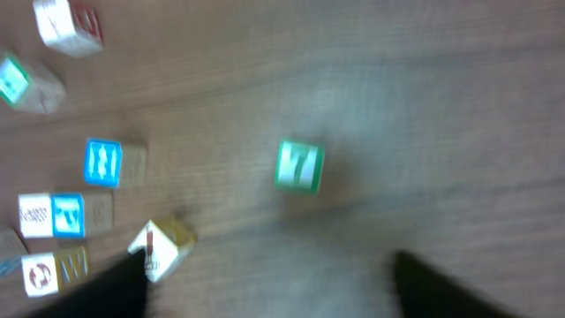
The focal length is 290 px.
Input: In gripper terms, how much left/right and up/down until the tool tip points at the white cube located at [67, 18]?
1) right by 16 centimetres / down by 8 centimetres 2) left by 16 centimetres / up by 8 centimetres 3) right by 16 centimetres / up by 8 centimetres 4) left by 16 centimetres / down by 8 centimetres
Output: 2
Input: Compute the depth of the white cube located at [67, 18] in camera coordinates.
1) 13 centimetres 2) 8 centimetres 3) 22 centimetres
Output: 3
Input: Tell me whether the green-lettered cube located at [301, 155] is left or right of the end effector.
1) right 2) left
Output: 1
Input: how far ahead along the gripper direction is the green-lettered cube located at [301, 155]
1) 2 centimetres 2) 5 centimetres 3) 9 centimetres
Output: 3
